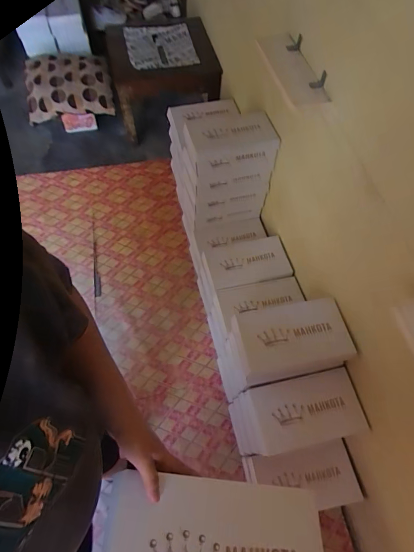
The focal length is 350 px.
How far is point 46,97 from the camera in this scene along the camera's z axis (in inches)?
61.52

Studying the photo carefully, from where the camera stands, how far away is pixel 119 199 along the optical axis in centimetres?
163.8

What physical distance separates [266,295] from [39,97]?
4.426 ft

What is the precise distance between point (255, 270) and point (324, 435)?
0.545 metres

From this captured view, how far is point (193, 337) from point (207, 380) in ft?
0.573

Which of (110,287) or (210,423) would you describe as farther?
(110,287)

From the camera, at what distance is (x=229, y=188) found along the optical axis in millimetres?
1240

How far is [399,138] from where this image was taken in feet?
3.708

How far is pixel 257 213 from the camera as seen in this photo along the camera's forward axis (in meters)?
1.361

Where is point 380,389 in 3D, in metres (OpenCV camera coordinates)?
(0.513, 0.336, 1.025)

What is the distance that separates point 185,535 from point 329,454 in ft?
2.412

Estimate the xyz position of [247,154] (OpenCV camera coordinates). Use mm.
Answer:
(132, -395, 1127)

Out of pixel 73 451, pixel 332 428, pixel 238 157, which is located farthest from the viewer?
pixel 238 157

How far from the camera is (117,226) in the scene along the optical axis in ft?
5.157

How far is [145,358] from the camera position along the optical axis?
132.4 cm

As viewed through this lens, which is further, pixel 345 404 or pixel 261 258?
pixel 261 258

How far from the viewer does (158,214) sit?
1638 mm

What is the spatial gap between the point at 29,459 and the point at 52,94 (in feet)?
5.613

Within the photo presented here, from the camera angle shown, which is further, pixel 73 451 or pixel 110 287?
pixel 110 287

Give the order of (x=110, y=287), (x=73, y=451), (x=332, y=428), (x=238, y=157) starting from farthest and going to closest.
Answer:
1. (x=110, y=287)
2. (x=238, y=157)
3. (x=332, y=428)
4. (x=73, y=451)

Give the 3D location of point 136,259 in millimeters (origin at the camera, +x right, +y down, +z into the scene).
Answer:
(-307, -73, 1506)

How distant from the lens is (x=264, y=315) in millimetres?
1032

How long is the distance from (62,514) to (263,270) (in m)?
0.998
